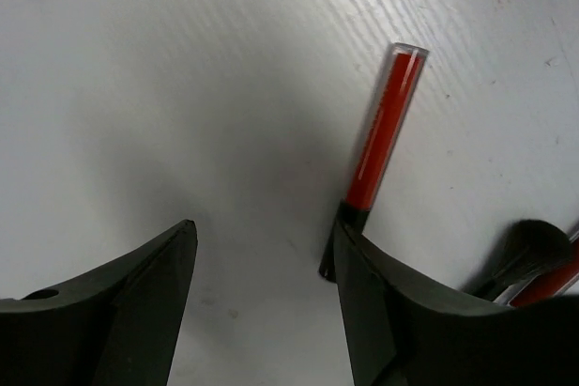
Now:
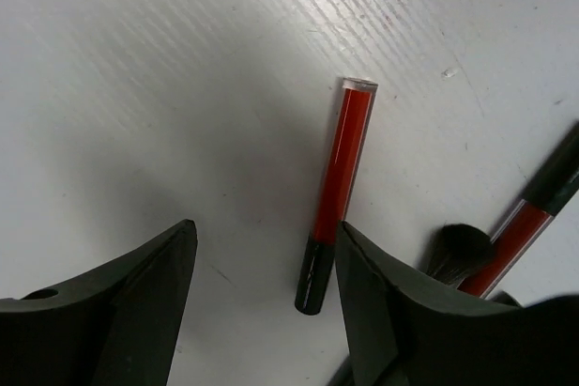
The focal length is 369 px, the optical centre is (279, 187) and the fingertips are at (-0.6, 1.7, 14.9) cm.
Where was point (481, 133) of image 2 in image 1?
[575, 128]
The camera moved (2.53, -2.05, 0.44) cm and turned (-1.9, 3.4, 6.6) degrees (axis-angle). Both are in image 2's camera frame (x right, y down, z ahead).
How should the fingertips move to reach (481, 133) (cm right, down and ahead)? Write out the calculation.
Same point in image 1: (575, 128)
Lens distortion: small
Without the rotation = (575, 128) rotated by (1.9, -3.4, -6.6) degrees = (534, 87)
Shift in x = 534 - 481 = 53 px
Pixels from centre = 534 - 279 = 255 px
Depth = (focal length * move right - pixels from centre * move ahead) / shift = (369 * 2.53 - 255 * 0.44) / 53 = (933.57 - 112.2) / 53 = 821.37 / 53 = 15.5 cm
Right of the camera = (x - centre x) * depth / focal length = (481 - 279) * 15.5 / 369 = 8.5 cm
Down from the camera = (y - centre y) * depth / focal length = (133 - 187) * 15.5 / 369 = -2.3 cm
From the fingertips = (right, down, depth) - fingertips = (8.5, -2.3, 15.5) - (-0.6, 1.7, 14.9) = (9.1, -4.0, 0.6) cm
Between the fingers? no
